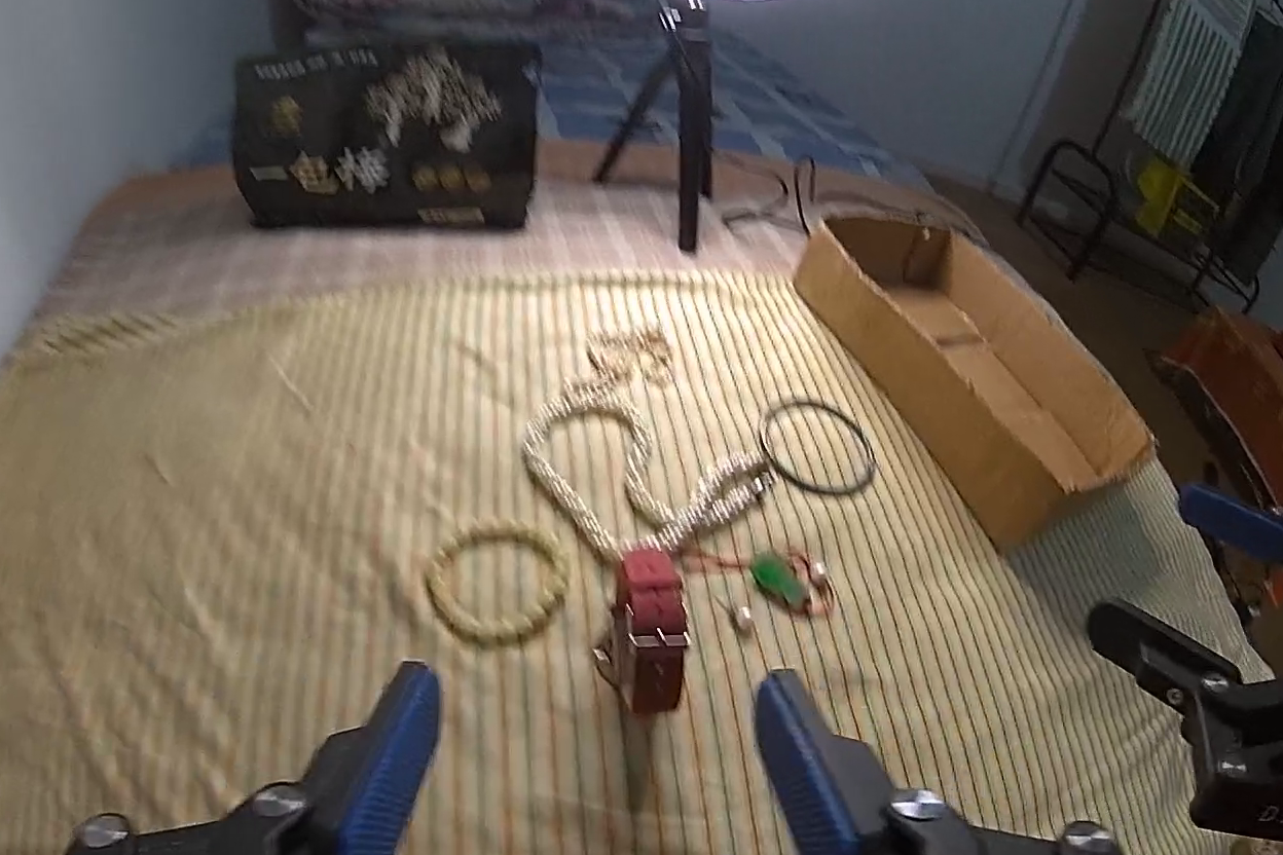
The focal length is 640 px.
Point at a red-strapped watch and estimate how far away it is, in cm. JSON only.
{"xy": [643, 654], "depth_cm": 20.8}
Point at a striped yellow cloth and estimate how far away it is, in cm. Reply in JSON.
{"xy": [169, 547], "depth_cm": 25.1}
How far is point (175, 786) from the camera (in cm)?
19.4
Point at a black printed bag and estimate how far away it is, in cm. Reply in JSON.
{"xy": [358, 134], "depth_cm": 37.3}
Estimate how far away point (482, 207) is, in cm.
42.1
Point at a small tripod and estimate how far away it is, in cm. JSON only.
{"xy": [683, 17], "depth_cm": 35.2}
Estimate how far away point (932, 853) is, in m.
0.06
